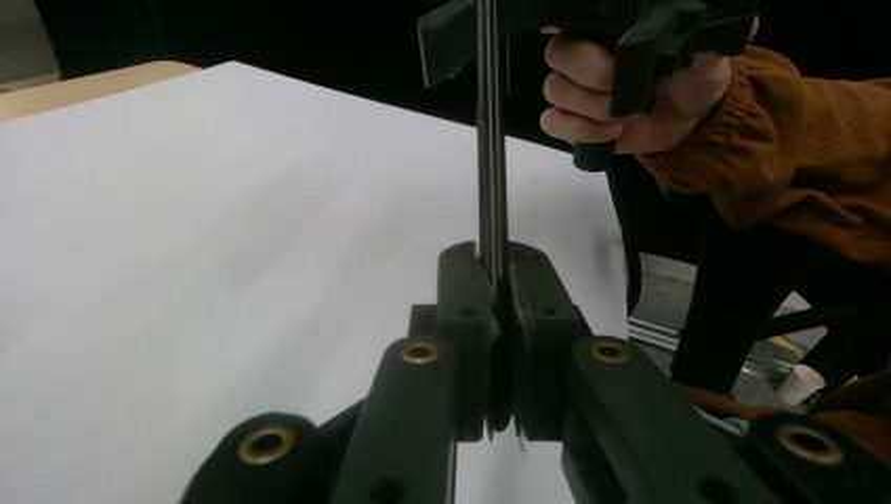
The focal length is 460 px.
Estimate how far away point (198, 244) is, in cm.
28.4
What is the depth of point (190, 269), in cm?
26.4
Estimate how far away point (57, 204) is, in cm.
28.8
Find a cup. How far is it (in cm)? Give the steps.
Location: (805, 383)
Edge pixels: (781, 394), (814, 372)
Size in the image = sqrt((814 - 781)^2 + (394 - 372)^2) = 40 px
True size: about 10.0 cm
Depth = focal length * true size / size in the image = 460 * 10.0 / 40 = 115.0 cm
